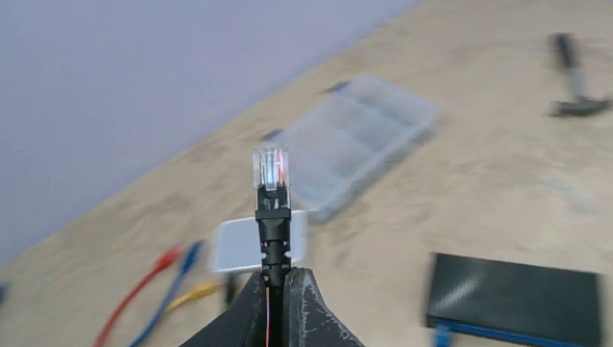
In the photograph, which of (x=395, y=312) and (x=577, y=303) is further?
(x=395, y=312)

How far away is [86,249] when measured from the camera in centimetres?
58.9

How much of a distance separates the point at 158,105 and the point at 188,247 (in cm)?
21.8

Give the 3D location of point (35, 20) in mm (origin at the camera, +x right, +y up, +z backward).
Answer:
(-303, 171, -509)

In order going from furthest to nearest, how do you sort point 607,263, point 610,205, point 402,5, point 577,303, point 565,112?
point 402,5
point 565,112
point 610,205
point 607,263
point 577,303

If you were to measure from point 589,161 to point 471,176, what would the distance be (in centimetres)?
12.3

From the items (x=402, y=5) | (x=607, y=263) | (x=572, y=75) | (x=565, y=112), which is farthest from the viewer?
(x=402, y=5)

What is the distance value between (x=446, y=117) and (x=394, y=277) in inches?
9.58

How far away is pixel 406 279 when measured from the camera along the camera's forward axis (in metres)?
0.437

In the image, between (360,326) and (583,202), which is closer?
(360,326)

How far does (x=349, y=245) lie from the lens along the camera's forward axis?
1.589 feet

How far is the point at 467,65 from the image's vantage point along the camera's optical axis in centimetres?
64.3

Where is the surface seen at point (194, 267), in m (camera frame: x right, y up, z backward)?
(-0.131, -0.111, -0.518)

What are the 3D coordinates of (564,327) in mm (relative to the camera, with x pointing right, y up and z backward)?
(206, -123, -344)

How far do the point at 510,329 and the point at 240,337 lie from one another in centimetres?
33.8

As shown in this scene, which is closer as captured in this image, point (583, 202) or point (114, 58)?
point (583, 202)

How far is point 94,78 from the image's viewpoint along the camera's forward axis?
57.2 cm

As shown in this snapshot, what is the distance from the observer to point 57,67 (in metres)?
0.543

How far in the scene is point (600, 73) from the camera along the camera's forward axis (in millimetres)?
564

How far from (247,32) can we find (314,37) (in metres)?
0.119

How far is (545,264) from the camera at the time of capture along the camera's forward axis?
411mm

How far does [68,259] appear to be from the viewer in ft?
1.922

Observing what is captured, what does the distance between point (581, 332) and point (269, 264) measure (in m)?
0.318
